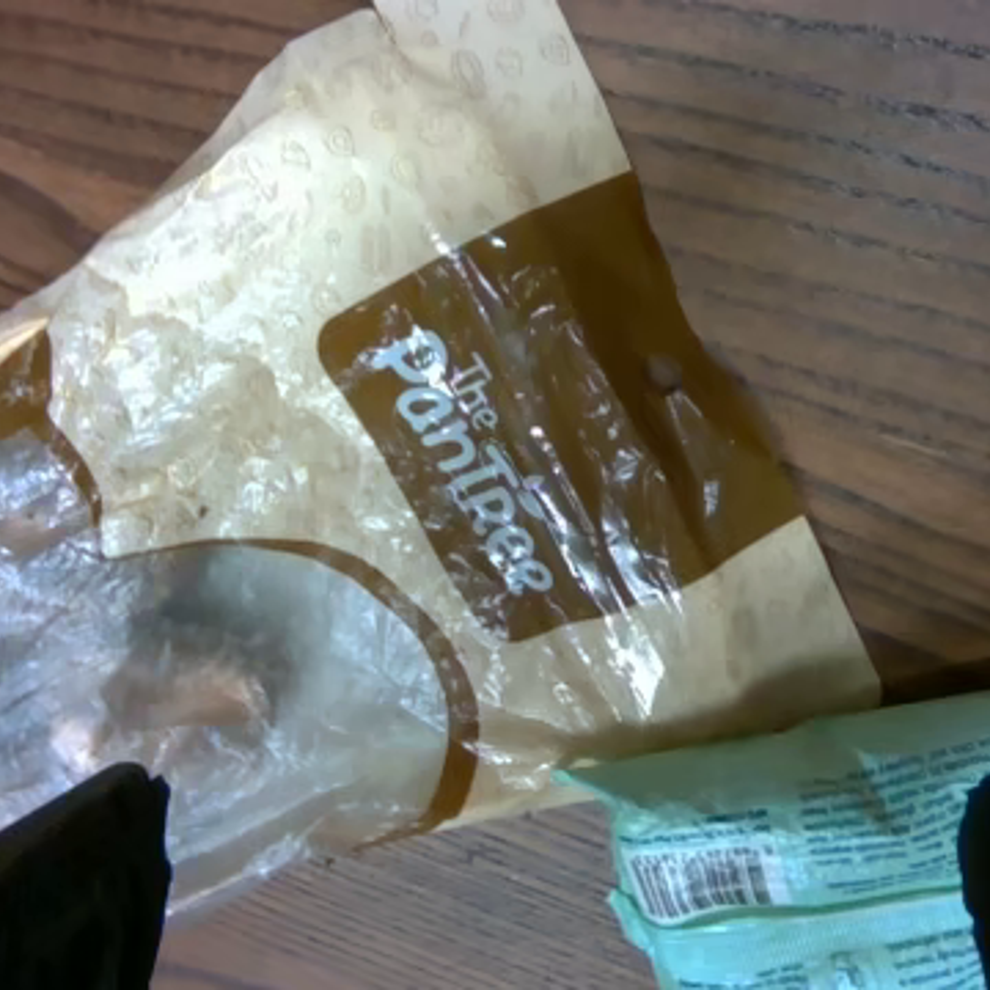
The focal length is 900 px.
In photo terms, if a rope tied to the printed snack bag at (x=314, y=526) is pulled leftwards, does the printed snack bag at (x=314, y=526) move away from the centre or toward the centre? away from the centre
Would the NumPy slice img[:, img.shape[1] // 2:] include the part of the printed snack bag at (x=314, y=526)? no
